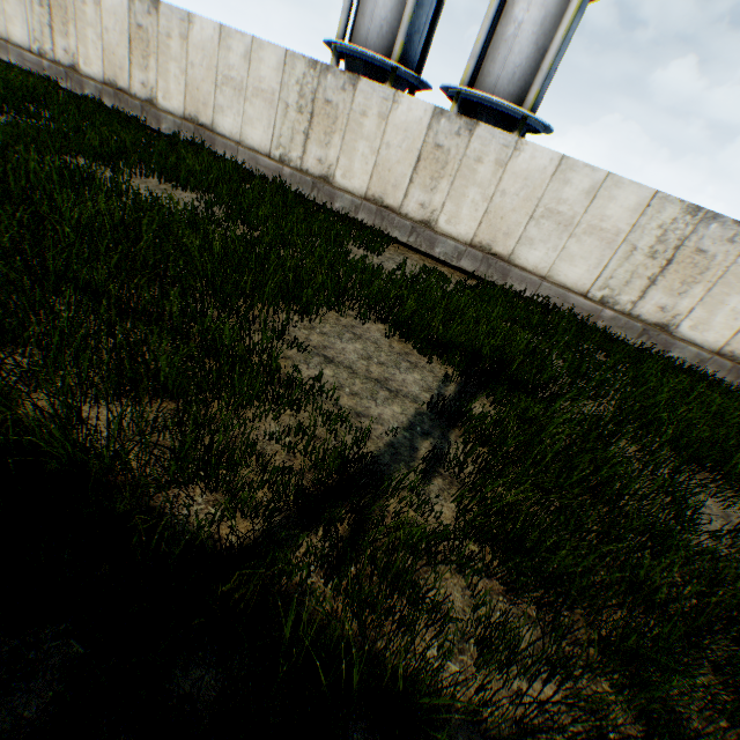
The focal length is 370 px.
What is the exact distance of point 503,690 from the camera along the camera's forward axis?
2.46 meters

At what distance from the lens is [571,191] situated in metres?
9.85

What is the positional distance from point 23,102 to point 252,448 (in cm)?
1453

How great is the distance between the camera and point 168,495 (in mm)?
2605

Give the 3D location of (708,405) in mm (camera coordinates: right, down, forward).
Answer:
(6973, 727, 7629)

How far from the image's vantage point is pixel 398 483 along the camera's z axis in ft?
11.3

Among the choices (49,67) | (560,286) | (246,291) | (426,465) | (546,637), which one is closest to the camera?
(546,637)

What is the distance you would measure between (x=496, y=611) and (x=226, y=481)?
2318 mm

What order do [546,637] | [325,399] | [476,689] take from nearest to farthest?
[476,689]
[546,637]
[325,399]

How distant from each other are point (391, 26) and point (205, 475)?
19203 millimetres

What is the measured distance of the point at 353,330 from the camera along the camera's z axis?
6043 millimetres

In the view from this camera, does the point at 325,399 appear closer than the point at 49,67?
Yes

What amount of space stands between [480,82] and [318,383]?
53.2 ft

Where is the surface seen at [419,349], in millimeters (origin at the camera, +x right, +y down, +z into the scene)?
(805, -331, 6059)

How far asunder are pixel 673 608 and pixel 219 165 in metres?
13.2

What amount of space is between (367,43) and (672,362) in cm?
1666

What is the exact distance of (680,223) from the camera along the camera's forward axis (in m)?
9.30

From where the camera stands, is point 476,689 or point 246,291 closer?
point 476,689

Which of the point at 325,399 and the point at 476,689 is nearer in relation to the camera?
the point at 476,689

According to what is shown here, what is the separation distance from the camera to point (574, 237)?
1024 centimetres

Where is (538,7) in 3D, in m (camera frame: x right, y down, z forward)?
(5.96, -12.84, 13.11)

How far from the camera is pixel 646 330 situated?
34.3 feet

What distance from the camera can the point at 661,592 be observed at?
10.5 feet
